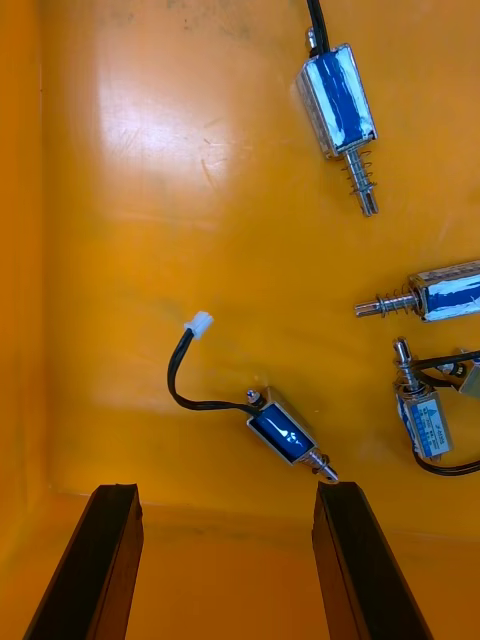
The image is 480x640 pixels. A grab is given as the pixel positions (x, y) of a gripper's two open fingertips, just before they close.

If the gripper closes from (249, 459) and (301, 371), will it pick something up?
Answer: Yes

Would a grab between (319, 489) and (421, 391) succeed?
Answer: No

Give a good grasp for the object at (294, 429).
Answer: [[260, 462], [332, 413]]

